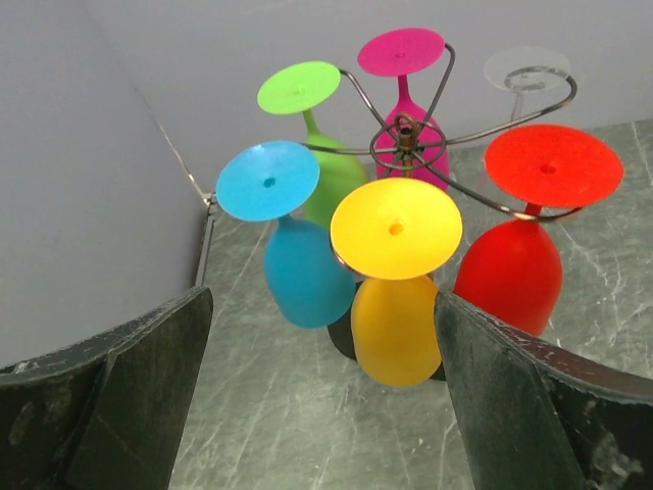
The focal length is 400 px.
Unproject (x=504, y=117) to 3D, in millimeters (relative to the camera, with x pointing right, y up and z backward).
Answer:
(315, 228, -698)

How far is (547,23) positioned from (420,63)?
378 mm

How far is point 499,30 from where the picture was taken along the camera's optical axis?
0.577m

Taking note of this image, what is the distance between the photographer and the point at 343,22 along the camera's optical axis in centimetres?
56.2

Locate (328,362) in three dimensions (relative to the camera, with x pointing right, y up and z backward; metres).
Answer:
(0.004, -0.157, -0.544)

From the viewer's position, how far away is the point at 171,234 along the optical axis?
2.165 feet

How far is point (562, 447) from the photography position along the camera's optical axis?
0.231ft

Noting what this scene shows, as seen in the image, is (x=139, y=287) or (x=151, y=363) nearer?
(x=151, y=363)

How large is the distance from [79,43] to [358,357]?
51.2 cm

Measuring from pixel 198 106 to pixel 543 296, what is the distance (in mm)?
580

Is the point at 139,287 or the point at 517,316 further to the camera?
the point at 139,287

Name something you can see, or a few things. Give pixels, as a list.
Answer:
- yellow glass (397, 295)
- red glass (515, 272)
- faint clear disc (525, 67)
- blue glass (304, 272)

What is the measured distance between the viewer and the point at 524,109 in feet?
2.243

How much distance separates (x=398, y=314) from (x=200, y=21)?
1.642 feet

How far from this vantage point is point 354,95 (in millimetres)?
655

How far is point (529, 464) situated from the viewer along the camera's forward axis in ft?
0.268

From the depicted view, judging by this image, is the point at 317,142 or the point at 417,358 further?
the point at 317,142

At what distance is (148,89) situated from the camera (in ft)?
2.045
